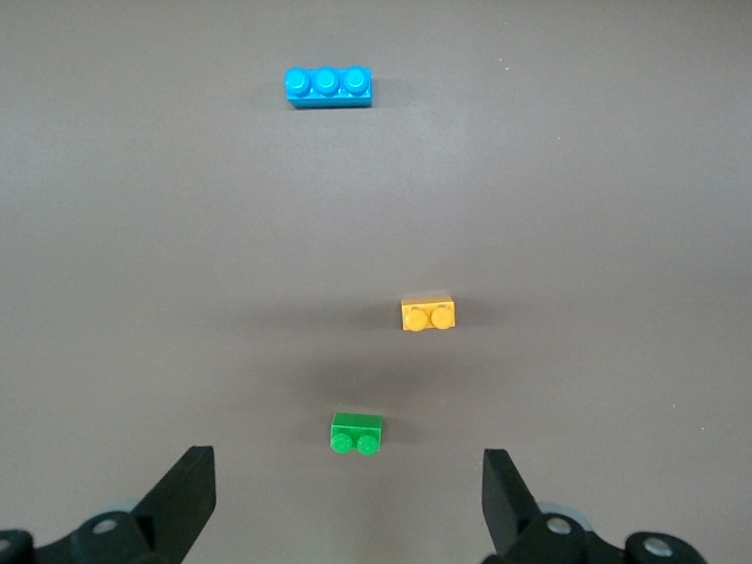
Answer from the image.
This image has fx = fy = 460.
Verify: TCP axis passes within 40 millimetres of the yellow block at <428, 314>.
no
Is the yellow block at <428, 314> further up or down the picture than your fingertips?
up
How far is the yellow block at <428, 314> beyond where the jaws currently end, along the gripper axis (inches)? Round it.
15
